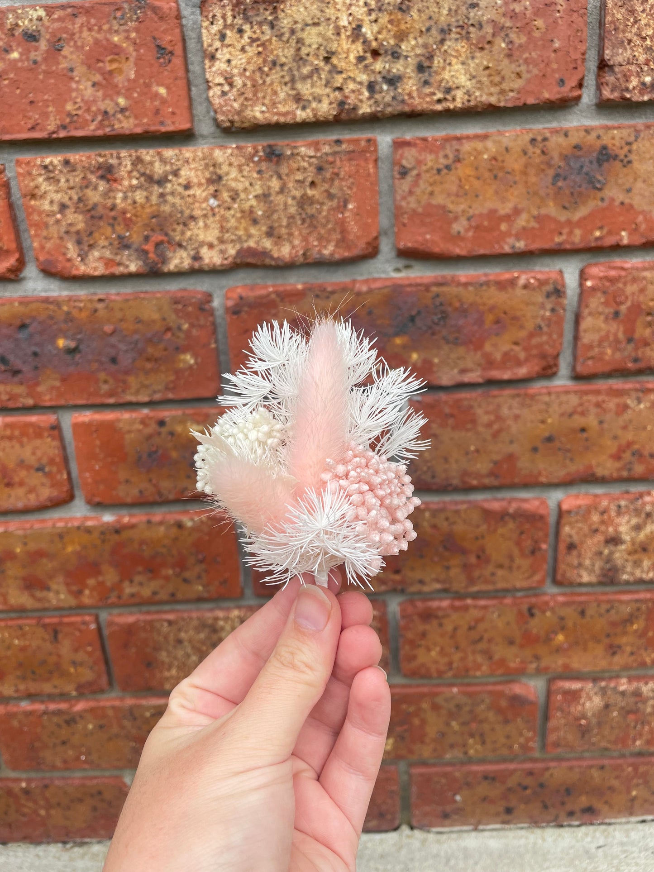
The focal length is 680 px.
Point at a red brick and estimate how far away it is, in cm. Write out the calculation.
Position in the image: (202, 207)
Edges: (27, 215), (375, 200)
Apparent size = sqrt((375 - 27)^2 + (215 - 200)^2) = 348 px
True size: about 23.0 cm
Depth = focal length * true size / apparent size = 680 * 23.0 / 348 = 44.9 cm
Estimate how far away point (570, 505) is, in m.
0.500
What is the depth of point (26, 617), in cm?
53.4
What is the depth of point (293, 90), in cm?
43.4
